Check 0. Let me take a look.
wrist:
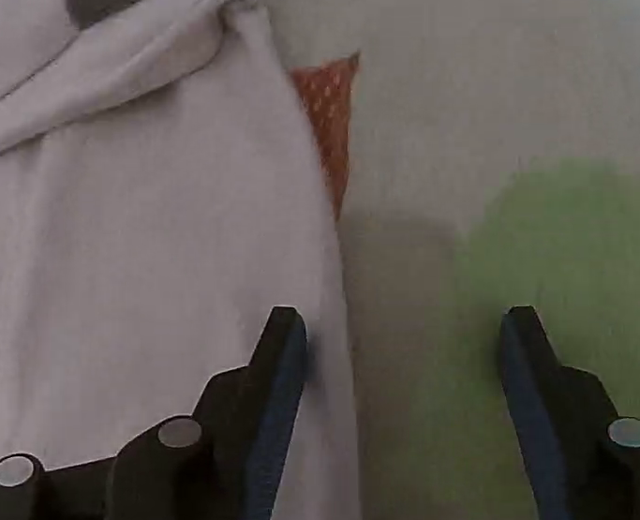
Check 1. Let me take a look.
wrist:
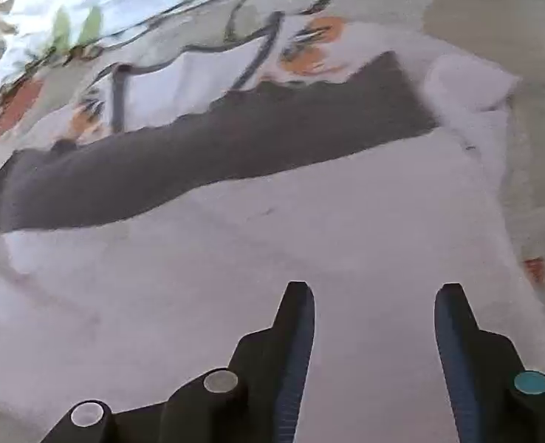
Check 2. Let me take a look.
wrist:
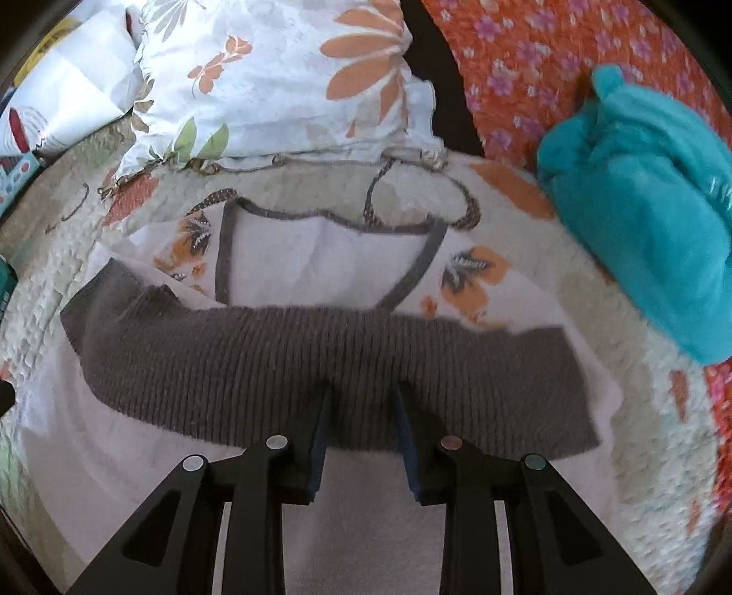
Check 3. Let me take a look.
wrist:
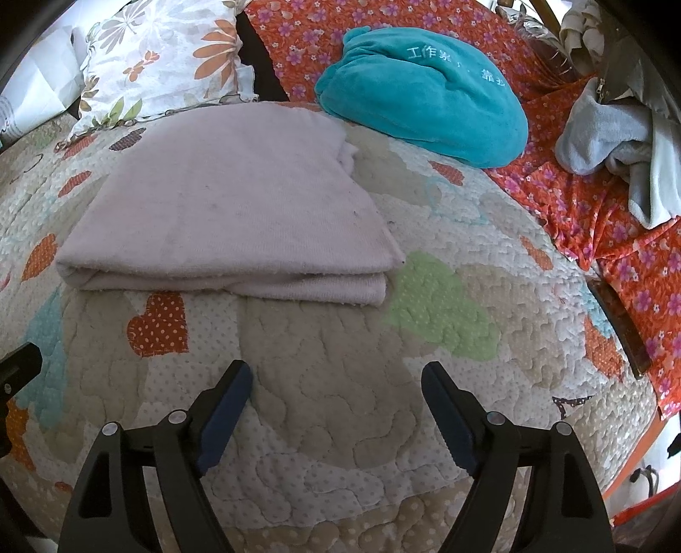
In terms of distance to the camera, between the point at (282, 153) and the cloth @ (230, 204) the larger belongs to the point at (282, 153).
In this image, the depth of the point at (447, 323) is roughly 0.16 m.
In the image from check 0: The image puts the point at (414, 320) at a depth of 0.13 m.
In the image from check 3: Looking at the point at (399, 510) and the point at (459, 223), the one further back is the point at (459, 223).
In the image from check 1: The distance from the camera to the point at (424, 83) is 0.21 m.
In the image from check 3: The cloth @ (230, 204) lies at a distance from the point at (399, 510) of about 0.19 m.
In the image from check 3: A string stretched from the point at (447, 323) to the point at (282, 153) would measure 0.17 m.
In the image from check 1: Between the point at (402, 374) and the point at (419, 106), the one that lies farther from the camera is the point at (419, 106).
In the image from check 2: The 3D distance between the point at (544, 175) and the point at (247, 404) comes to 0.34 m.
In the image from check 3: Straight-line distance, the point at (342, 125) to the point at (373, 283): 0.32 m.
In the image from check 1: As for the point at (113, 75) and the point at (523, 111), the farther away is the point at (113, 75).
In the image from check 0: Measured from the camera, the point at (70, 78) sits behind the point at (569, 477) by 0.13 m.
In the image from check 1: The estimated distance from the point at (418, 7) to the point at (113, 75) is 0.28 m.
